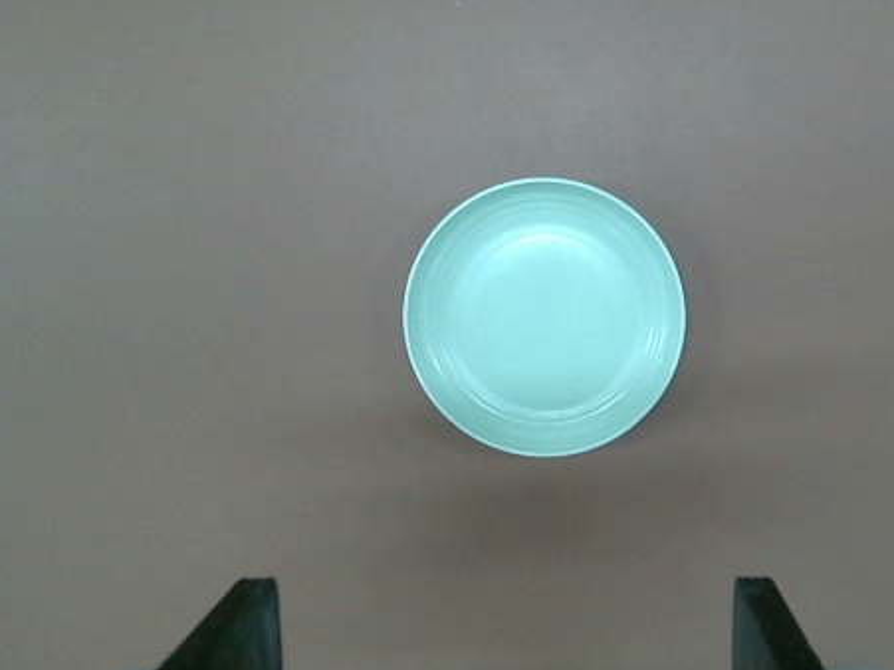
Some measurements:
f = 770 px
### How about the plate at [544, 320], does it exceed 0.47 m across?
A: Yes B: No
B: No

